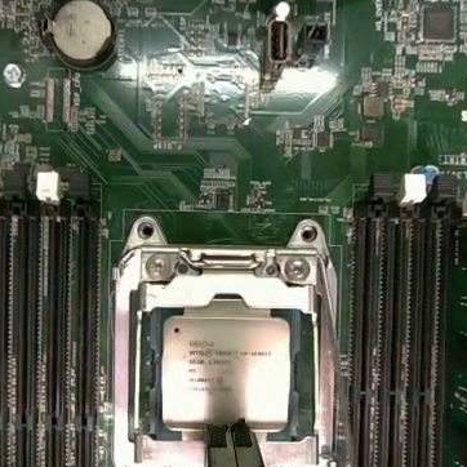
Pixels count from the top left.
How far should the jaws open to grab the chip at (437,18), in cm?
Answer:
1.1 cm
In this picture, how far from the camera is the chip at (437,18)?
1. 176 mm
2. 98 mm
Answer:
1.
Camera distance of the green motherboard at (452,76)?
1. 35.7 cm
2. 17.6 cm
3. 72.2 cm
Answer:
2.
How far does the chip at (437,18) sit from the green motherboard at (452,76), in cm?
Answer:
2.1 cm
